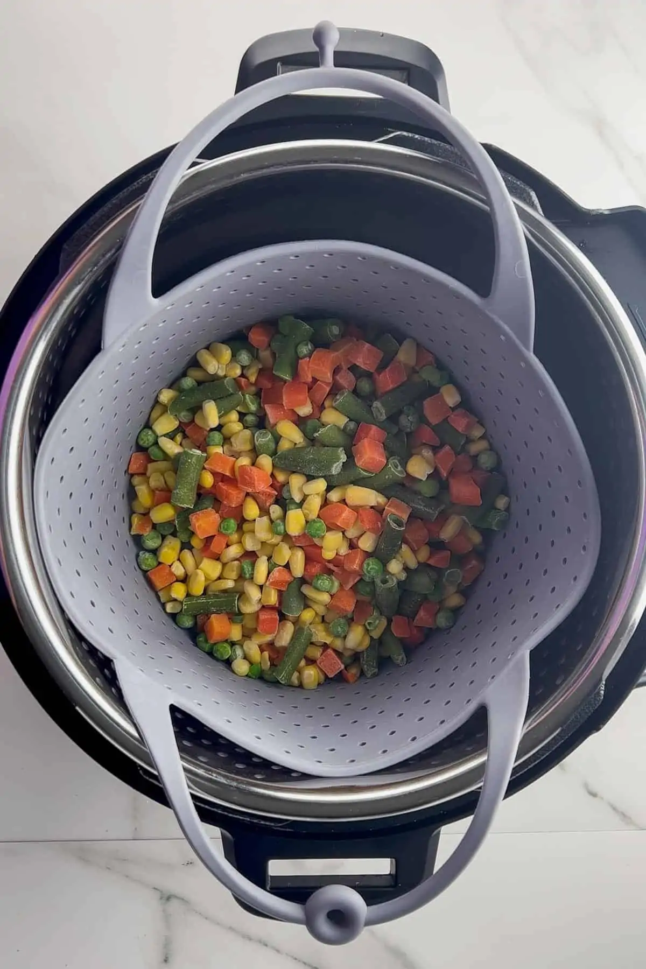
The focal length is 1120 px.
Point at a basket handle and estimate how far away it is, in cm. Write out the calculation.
Position in the image: (327, 76)
Edge pixels: (144, 201), (506, 192)
Size in the image = sqrt((506 - 144)^2 + (201 - 192)^2) = 362 px
Physical size ≈ 11.8 cm
Depth = focal length * physical size / size in the image = 1120 * 11.8 / 362 = 36.5 cm
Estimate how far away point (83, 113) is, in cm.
55.6
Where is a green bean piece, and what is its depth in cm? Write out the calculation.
Position in the image: (312, 461)
Edge pixels: (273, 460), (345, 461)
Size in the image = sqrt((345 - 273)^2 + (461 - 460)^2) = 72 px
Physical size ≈ 3.0 cm
Depth = focal length * physical size / size in the image = 1120 * 3.0 / 72 = 46.7 cm
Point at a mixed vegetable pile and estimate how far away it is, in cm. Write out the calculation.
Position in the image: (314, 499)
Edge pixels: (139, 557), (488, 444)
Size in the image = sqrt((488 - 139)^2 + (557 - 444)^2) = 367 px
Physical size ≈ 15.8 cm
Depth = focal length * physical size / size in the image = 1120 * 15.8 / 367 = 48.2 cm
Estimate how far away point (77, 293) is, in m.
0.391
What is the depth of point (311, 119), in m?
0.412
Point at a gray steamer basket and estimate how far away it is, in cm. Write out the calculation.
Position in the image: (448, 656)
Edge pixels: (320, 32), (346, 934)
Size in the image = sqrt((346 - 320)^2 + (934 - 32)^2) = 902 px
Physical size ≈ 33.8 cm
Depth = focal length * physical size / size in the image = 1120 * 33.8 / 902 = 42.0 cm
